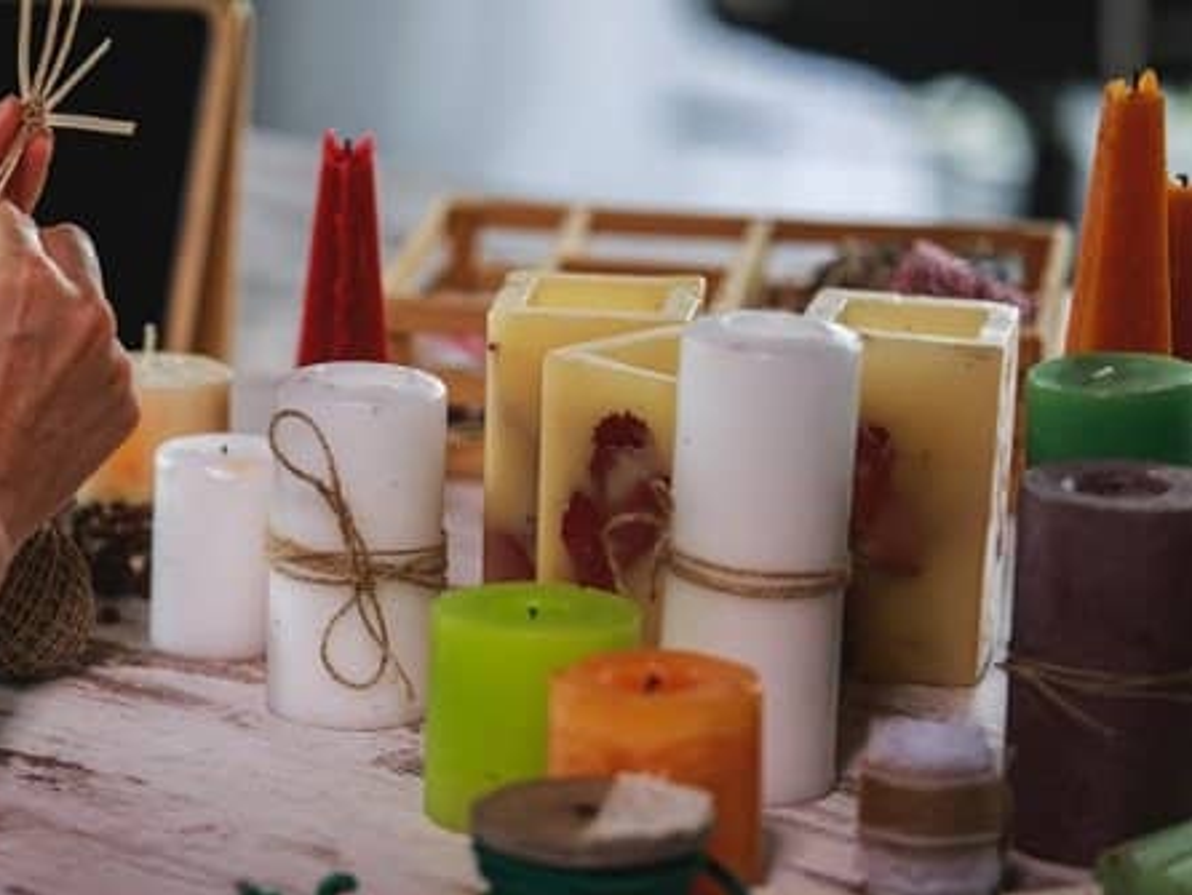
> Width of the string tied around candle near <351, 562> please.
Roughly 0.06 m.
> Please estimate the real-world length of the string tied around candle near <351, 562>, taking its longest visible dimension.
About 0.12 m.
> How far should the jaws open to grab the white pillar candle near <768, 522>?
Looks like 0.07 m.
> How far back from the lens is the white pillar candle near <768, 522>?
I'd estimate 1.49 m.
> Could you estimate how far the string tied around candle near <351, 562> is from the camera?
Depth: 1.58 m.
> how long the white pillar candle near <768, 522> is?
0.18 m, roughly.
